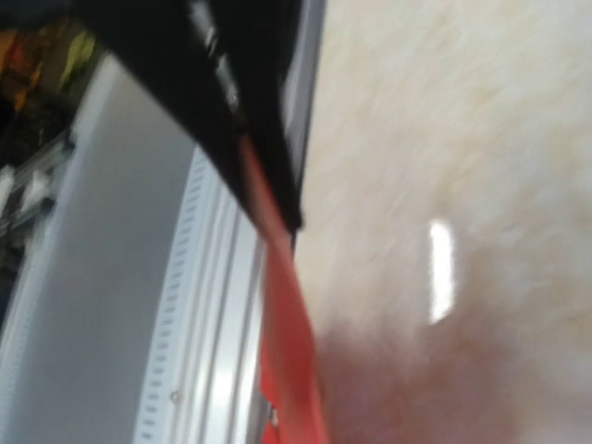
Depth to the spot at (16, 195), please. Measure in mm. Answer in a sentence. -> The spot at (16, 195) has a depth from the camera of 904 mm.
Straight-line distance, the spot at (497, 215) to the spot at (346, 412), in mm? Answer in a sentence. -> In the real scene, the spot at (497, 215) and the spot at (346, 412) are separated by 137 mm, point to point.
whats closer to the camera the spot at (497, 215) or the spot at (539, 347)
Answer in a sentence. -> For the spot at (497, 215) versus the spot at (539, 347), closer to the camera is the spot at (539, 347).
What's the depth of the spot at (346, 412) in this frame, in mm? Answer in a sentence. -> Seen from the camera, the spot at (346, 412) lies at a depth of 255 mm.
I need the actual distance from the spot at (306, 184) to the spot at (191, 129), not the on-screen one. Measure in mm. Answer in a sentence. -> Measured in 3D, the distance from the spot at (306, 184) to the spot at (191, 129) is 255 mm.
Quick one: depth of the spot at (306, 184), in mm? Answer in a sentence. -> The spot at (306, 184) has a depth from the camera of 352 mm.
